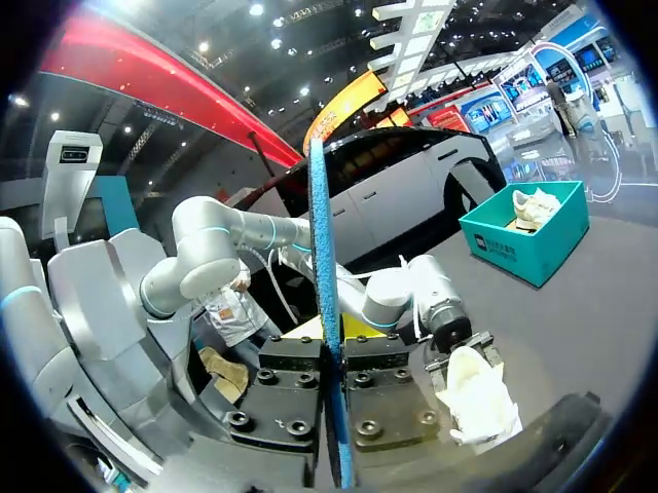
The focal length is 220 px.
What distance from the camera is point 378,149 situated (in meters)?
2.53

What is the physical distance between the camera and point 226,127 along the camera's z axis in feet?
16.32

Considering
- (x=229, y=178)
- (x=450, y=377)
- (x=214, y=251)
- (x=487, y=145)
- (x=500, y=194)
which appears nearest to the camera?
(x=450, y=377)

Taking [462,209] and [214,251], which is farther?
[462,209]

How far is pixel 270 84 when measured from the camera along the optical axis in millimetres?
4823

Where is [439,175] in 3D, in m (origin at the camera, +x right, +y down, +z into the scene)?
(1.330, -0.771, 2.440)

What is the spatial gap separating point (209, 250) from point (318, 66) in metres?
6.52

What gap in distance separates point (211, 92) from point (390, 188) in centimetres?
497.6

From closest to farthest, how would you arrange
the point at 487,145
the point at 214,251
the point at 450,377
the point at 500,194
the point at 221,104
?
1. the point at 450,377
2. the point at 214,251
3. the point at 500,194
4. the point at 487,145
5. the point at 221,104

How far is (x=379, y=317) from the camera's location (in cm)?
45.2

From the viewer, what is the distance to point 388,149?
251.5 cm

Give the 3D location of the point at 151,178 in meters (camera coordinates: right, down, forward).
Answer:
(-5.447, -1.742, 4.652)

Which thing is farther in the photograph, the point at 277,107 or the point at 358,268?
the point at 277,107

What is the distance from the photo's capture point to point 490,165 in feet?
7.75

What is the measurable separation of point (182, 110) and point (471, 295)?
630.4 centimetres

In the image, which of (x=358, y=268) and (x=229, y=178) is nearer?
(x=358, y=268)

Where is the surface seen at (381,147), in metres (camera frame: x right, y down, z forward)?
(0.602, -1.114, 2.524)

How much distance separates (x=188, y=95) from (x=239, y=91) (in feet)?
4.89

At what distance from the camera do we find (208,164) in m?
5.49

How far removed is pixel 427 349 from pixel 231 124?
640.0 cm

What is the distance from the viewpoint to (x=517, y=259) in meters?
0.39

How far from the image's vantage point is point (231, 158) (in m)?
5.48

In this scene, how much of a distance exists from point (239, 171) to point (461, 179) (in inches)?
240.83
